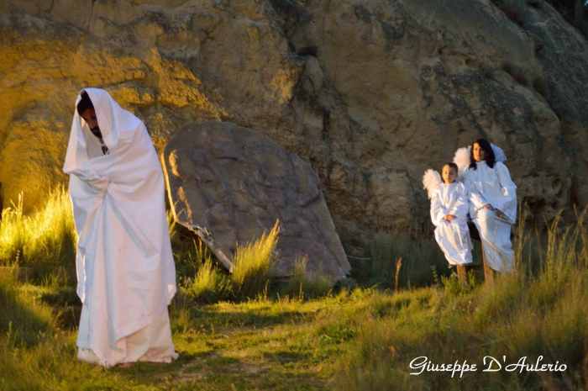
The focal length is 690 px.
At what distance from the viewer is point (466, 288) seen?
26.9ft

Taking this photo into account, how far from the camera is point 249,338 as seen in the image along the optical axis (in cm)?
653

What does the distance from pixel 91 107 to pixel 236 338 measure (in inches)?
99.7

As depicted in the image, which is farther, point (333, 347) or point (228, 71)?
point (228, 71)

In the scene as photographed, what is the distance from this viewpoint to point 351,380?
4.52 m

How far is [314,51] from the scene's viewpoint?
1254 cm

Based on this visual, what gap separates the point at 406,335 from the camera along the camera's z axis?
534 centimetres

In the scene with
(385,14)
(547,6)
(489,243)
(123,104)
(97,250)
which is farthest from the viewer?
(547,6)

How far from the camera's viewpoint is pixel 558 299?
230 inches

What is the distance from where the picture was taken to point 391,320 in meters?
6.15

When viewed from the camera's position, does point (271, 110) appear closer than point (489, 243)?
No

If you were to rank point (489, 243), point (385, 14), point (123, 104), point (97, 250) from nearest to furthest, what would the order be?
1. point (97, 250)
2. point (489, 243)
3. point (123, 104)
4. point (385, 14)

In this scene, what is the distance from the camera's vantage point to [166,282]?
232 inches

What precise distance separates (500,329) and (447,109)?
7923 mm

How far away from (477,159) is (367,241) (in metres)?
2.66

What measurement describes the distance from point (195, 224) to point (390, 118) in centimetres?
479

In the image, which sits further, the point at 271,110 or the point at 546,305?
the point at 271,110

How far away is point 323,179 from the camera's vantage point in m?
11.3

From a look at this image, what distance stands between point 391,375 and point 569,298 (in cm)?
181

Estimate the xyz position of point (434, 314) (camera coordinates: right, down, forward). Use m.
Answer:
(1.25, 1.06, 6.13)

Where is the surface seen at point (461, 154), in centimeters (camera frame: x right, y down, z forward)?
(227, -56, 930)

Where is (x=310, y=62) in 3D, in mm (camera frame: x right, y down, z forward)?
(290, -2348, 12164)

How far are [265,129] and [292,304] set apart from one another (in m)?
3.86
